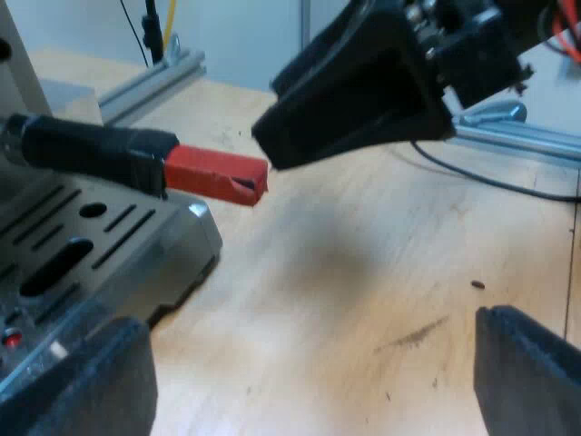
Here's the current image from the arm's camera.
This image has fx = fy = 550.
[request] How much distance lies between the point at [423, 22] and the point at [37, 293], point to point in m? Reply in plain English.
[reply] I'd say 0.263m.
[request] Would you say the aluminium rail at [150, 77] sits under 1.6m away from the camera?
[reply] Yes
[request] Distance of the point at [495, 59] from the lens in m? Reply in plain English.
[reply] The camera is 0.198m from the point at [495, 59].
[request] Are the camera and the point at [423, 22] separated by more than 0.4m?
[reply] No
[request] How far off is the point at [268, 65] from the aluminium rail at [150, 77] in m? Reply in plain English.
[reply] 0.747m
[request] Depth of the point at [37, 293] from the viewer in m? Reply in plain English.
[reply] Estimated at 0.331m.
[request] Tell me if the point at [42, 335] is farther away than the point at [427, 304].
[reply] No
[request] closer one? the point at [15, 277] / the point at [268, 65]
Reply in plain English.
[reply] The point at [15, 277] is nearer.
